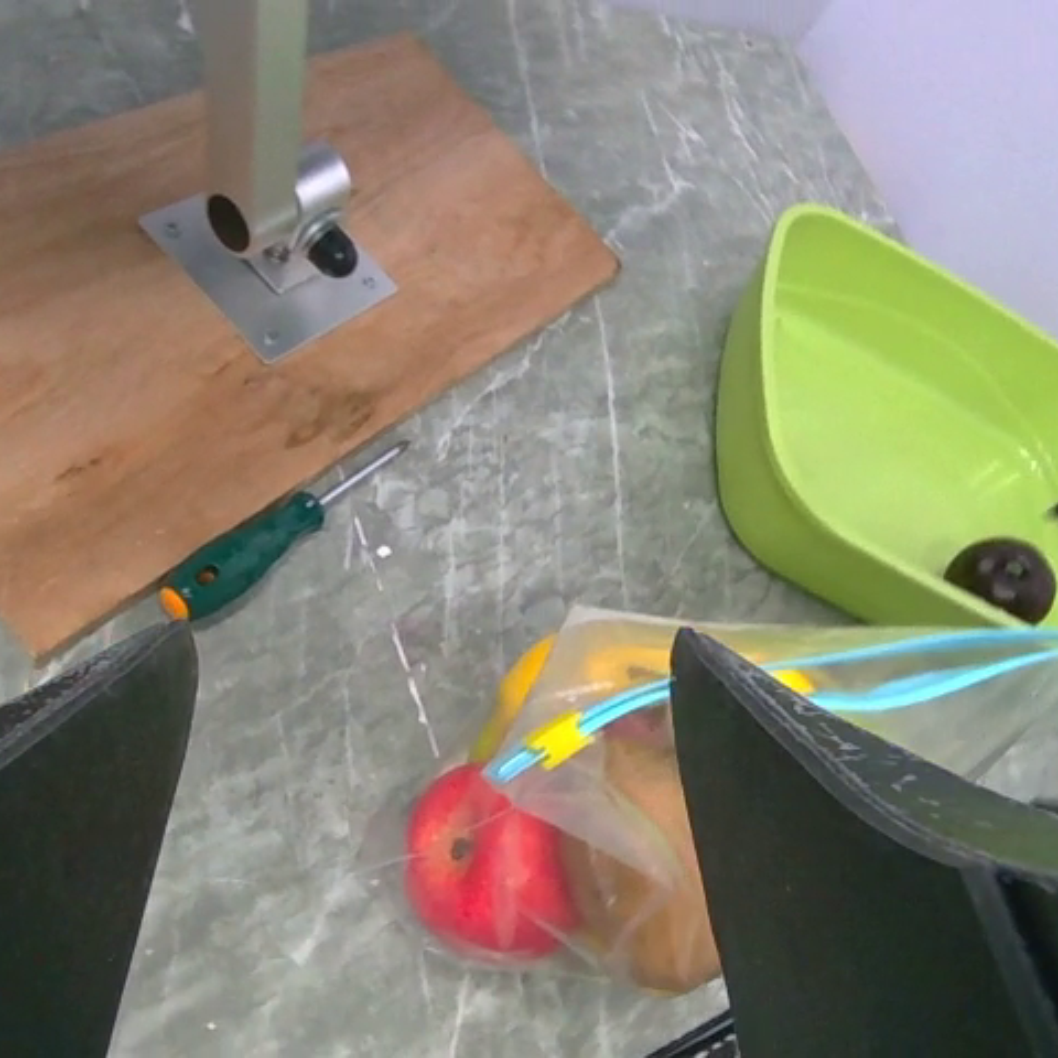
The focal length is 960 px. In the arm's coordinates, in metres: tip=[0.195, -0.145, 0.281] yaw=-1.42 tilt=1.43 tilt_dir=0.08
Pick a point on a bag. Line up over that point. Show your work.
Bag: at (534, 849)
Where the gripper would land: (139, 897)
Offset right in the image ≈ 0.120 m
Offset up in the image ≈ 0.013 m
Image right, in the arm's axes = (cos(yaw), sin(yaw)) = (cos(-1.42), sin(-1.42)) = (0.150, -0.989)
Image up, in the arm's axes = (-sin(yaw), cos(yaw)) = (0.989, 0.150)
Move = offset right × image right + offset up × image up = 0.120 × (0.150, -0.989) + 0.013 × (0.989, 0.150) = (0.031, -0.117) m
New position = tip + move = (0.195, -0.145) + (0.031, -0.117) = (0.226, -0.262) m
Distance to move = √(0.031² + (-0.117)²) = 0.121 m
Lined up already (within 0.02 m)? 0.121 ≥ 0.02, so no
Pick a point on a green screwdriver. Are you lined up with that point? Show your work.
Green screwdriver: at (236, 560)
Where the gripper would land: (139, 897)
Offset right in the image ≈ 0.014 m
Offset up in the image ≈ 0.136 m
Image right, in the arm's axes = (cos(yaw), sin(yaw)) = (cos(-1.42), sin(-1.42)) = (0.150, -0.989)
Image up, in the arm's axes = (-sin(yaw), cos(yaw)) = (0.989, 0.150)
Move = offset right × image right + offset up × image up = 0.014 × (0.150, -0.989) + 0.136 × (0.989, 0.150) = (0.137, 0.007) m
New position = tip + move = (0.195, -0.145) + (0.137, 0.007) = (0.332, -0.138) m
Distance to move = √(0.137² + 0.007²) = 0.137 m
Lined up (within 0.02 m)? 0.137 ≥ 0.02, so no
